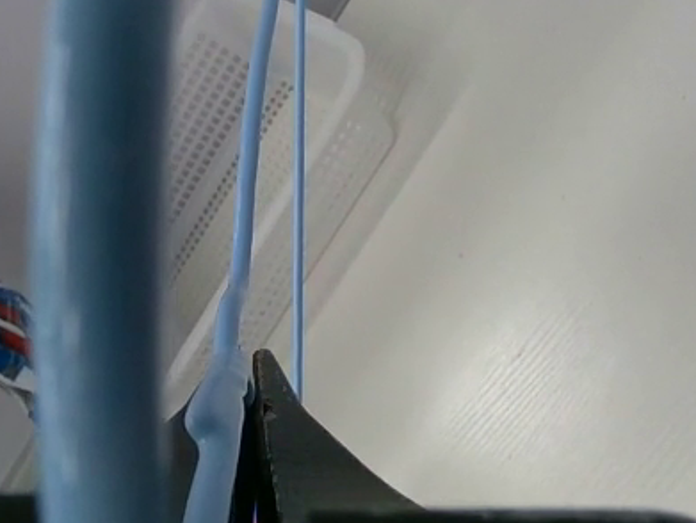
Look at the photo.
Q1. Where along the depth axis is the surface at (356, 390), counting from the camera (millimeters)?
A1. About 540mm.

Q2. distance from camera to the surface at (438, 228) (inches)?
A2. The surface at (438, 228) sits about 21.1in away.

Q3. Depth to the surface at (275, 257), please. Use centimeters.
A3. Roughly 53.3cm from the viewpoint.

